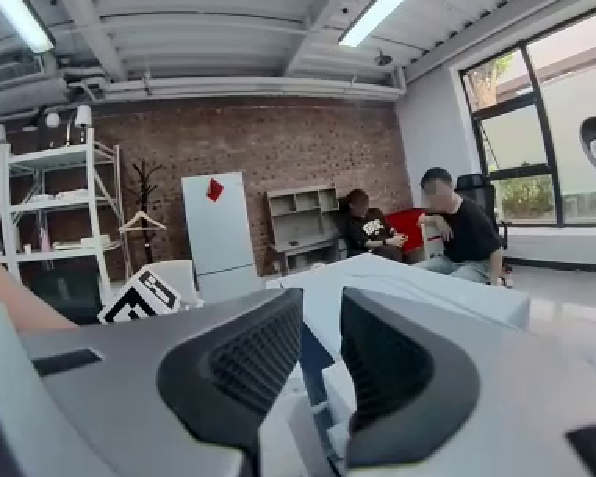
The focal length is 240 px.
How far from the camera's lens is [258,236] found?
9.441 ft

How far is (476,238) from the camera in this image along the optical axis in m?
1.313

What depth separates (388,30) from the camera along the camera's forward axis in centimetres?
184.7

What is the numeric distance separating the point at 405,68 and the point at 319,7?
2.132 metres

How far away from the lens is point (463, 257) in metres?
1.448

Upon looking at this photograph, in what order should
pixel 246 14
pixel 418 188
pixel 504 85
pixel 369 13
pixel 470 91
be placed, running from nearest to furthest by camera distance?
pixel 369 13 → pixel 246 14 → pixel 504 85 → pixel 470 91 → pixel 418 188

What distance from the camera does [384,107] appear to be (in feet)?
10.659

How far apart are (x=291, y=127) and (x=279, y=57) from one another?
0.921 m

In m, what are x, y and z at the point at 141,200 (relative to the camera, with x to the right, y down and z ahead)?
(-1.493, -0.284, 2.071)

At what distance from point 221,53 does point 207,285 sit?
8.098ft

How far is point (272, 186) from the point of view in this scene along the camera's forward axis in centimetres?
286.0

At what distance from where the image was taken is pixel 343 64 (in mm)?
2621

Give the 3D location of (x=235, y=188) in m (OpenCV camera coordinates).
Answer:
(-0.577, -0.438, 2.113)

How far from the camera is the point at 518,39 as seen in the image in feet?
4.415

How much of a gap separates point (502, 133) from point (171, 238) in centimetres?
421.9

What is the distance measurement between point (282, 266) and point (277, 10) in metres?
2.683

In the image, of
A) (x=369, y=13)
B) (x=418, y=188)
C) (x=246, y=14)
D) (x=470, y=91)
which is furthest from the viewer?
(x=418, y=188)

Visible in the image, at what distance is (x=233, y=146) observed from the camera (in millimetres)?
2654

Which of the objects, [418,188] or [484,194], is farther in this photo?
[418,188]

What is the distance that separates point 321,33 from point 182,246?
283.4cm

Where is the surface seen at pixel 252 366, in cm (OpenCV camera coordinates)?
(-1.8, 4.9, 9.0)

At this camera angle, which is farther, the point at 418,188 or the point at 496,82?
the point at 418,188
